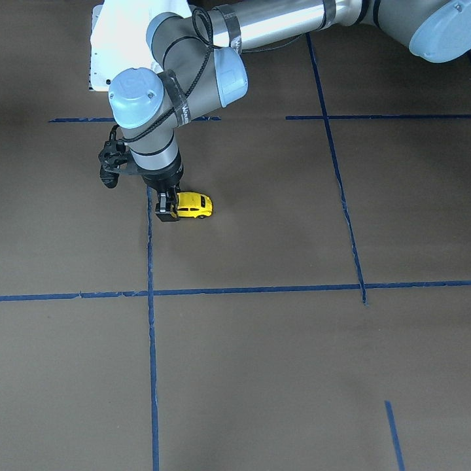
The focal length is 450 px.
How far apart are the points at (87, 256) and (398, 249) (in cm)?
60.3
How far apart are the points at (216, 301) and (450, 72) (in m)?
0.818
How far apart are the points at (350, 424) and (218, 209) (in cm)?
45.4
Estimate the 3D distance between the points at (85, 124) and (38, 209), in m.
0.221
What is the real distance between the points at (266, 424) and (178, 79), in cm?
56.4
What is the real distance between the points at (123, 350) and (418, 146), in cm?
77.5
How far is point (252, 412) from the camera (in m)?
0.755
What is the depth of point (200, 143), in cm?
97.2
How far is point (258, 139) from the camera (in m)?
0.984
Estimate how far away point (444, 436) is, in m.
0.756
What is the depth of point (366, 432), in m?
0.747
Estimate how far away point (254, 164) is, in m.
0.962
